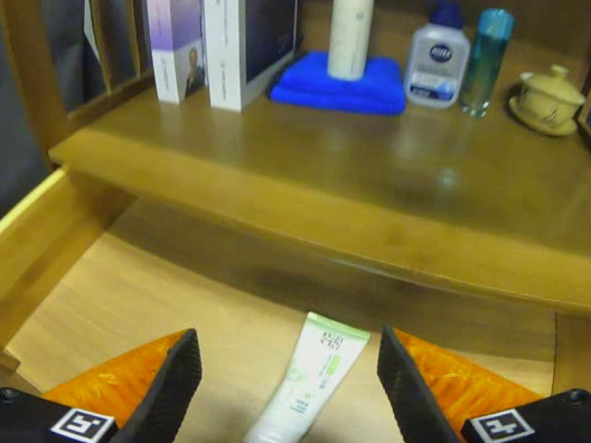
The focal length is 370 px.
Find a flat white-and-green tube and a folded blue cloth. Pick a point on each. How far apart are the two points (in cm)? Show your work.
Flat white-and-green tube: at (307, 385), depth ~ 23.2 cm
Folded blue cloth: at (340, 88), depth ~ 34.2 cm
Gap across the image ~ 27.8 cm
Depth gap = 34.2 - 23.2 = 11.0 cm
Distance = sqrt(gap across the image**2 + depth gap**2) = sqrt(27.8**2 + 11.0**2) = 29.9 cm
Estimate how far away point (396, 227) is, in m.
0.22
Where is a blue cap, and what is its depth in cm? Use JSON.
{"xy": [447, 15], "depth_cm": 29.5}
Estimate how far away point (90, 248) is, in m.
0.33
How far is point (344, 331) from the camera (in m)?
0.28
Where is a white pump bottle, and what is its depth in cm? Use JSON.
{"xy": [352, 16], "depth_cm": 33.3}
